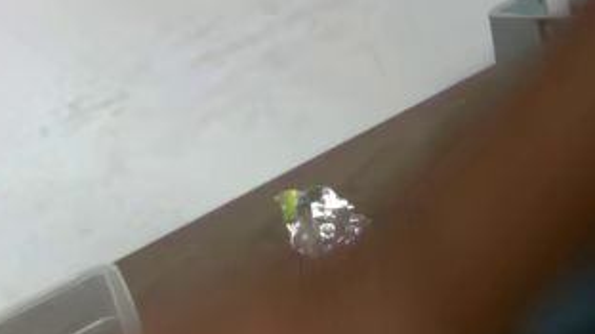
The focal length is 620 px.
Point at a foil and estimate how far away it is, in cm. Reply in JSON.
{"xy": [323, 220], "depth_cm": 46.7}
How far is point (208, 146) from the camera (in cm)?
61.5
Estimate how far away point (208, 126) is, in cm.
61.0
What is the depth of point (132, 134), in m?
0.582
